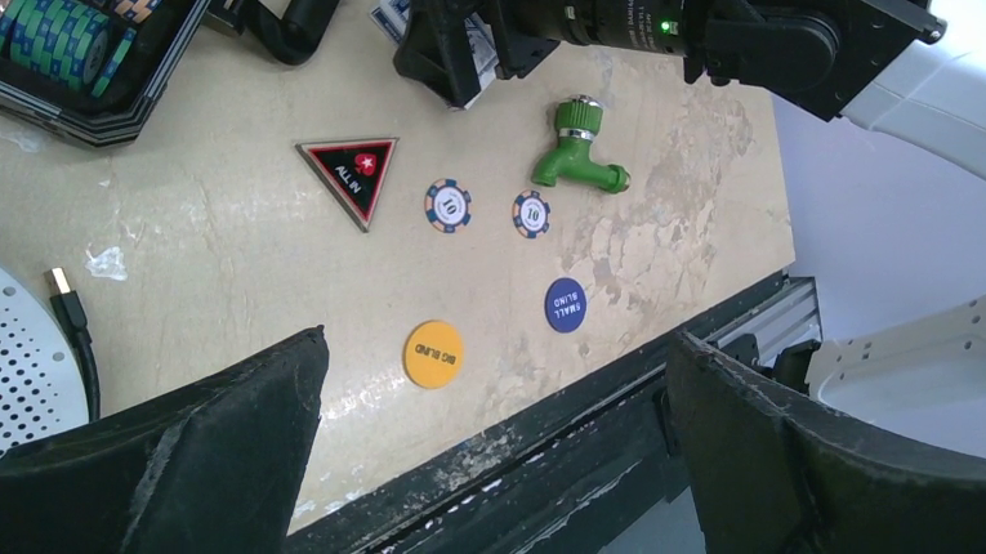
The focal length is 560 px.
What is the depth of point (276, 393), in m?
0.114
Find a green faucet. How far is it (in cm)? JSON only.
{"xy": [565, 164], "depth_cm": 46.8}
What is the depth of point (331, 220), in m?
0.357
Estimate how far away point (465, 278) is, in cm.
42.2
